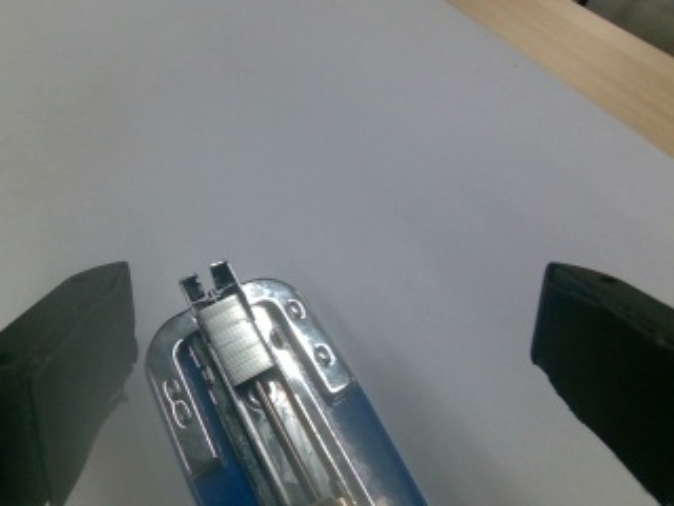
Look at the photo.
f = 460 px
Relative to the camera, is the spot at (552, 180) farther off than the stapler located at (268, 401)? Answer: Yep
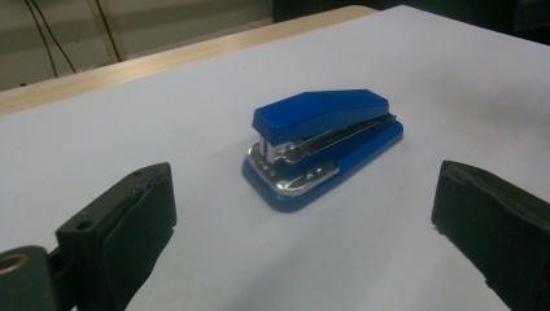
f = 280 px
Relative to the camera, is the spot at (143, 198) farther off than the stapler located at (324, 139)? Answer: Nope
